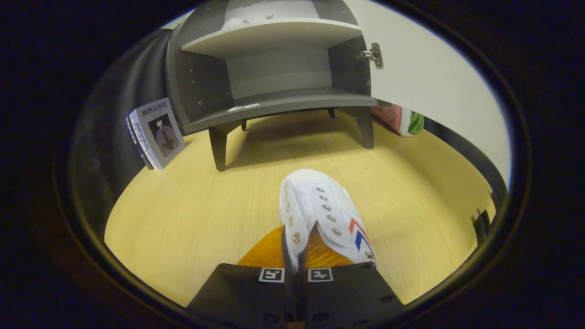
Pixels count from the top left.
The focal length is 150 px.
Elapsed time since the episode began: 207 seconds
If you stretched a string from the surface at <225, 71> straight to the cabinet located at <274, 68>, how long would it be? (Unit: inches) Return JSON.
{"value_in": 6.4}
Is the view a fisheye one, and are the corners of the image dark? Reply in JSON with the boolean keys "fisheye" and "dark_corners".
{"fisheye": true, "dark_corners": true}
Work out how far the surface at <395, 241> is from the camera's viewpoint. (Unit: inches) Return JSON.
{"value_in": 5.2}
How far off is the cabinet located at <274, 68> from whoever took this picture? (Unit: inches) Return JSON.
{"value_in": 14.9}
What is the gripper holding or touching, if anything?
The gripper appears to be holding a white shoe with orange and blue marks on its side.
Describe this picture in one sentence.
A wide-angle view from a gripper shows a white shoe in front of a small open grey cabinet on legs, on a light wood surface with a box off to the left.
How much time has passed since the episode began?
207 seconds
